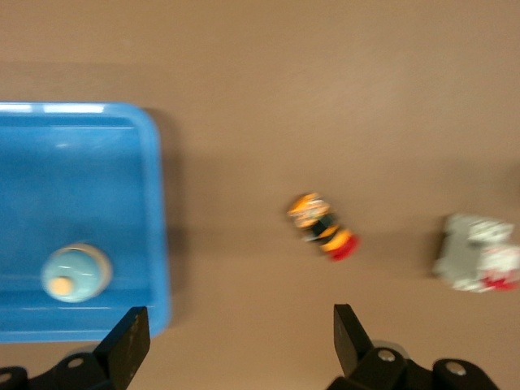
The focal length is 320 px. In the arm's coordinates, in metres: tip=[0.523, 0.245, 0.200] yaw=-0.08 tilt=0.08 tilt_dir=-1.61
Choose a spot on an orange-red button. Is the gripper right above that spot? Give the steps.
Orange-red button: pixel (322, 227)
Spot straight below the gripper: (249, 213)
Offset right in the picture ~ 0.079 m
Offset up in the picture ~ -0.009 m
Picture right, in the arm's axes = (cos(yaw), sin(yaw)) = (cos(-0.08), sin(-0.08)) = (0.997, -0.080)
Picture up, in the arm's axes = (-sin(yaw), cos(yaw)) = (0.080, 0.997)
Move = offset right * picture right + offset up * picture up = 0.079 * (0.997, -0.080) + (-0.009) * (0.080, 0.997) = (0.078, -0.015) m
Goal = tip + move = (0.523, 0.245) + (0.078, -0.015) = (0.601, 0.230) m
Length of the move = sqrt(0.078**2 + (-0.015)**2) = 0.079 m
Lined up (within 0.02 m)? 0.079 >= 0.02, so no
